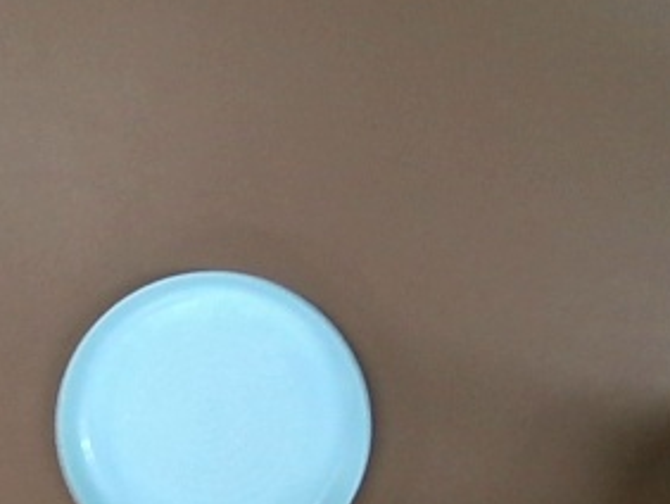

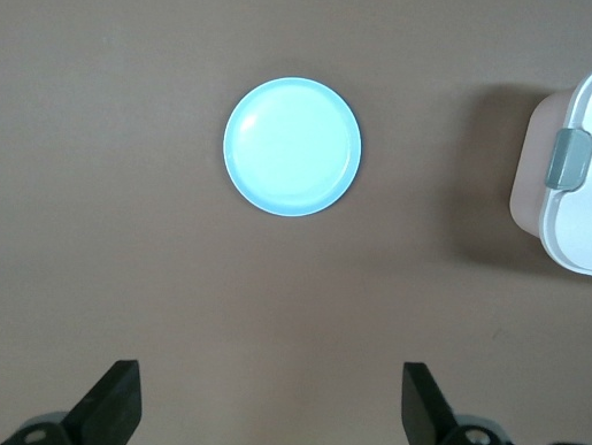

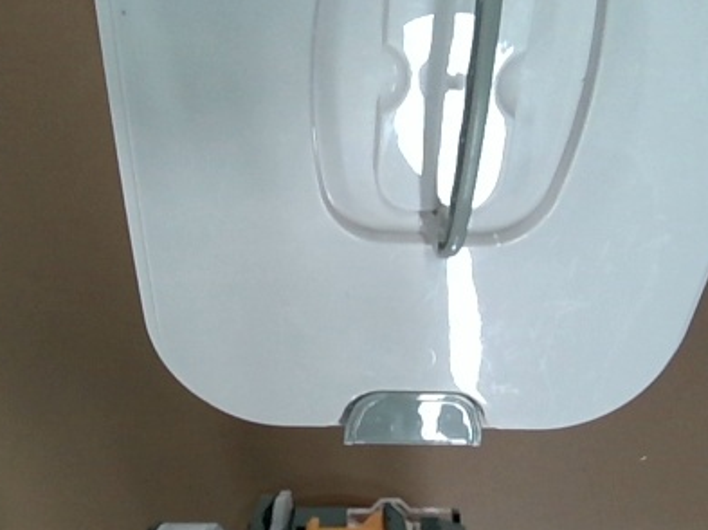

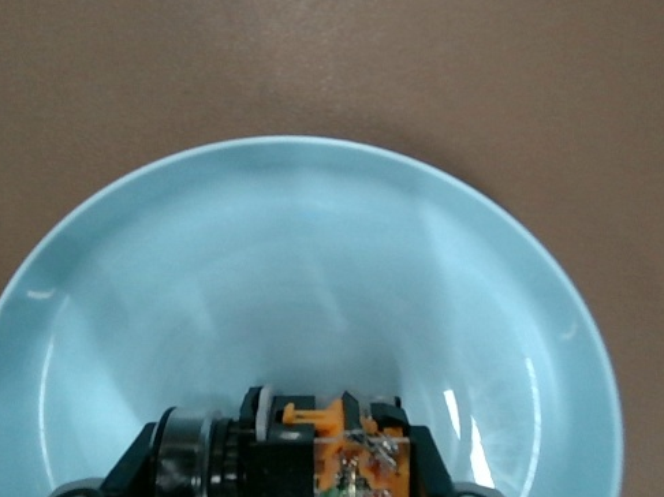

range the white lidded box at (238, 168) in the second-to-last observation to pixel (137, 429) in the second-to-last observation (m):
0.32
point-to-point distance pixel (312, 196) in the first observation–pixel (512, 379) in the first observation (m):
0.16
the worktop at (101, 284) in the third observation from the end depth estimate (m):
0.66
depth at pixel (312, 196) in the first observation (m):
0.56
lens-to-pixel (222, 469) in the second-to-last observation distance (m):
0.53
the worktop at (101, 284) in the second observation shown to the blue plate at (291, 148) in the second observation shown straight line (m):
0.34
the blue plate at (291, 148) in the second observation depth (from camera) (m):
0.62
